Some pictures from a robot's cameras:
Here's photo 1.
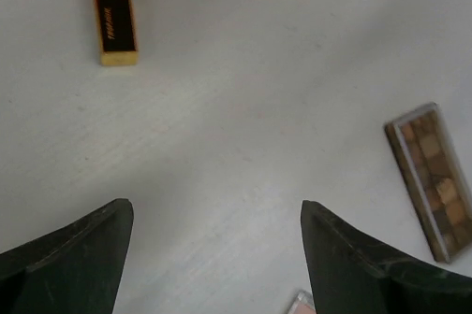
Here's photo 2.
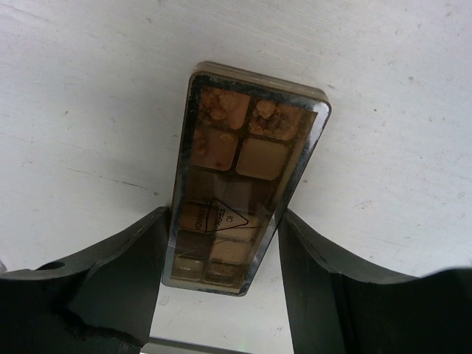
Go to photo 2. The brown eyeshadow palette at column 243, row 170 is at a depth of 120 millimeters.
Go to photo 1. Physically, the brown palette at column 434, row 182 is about 131 millimeters in length.
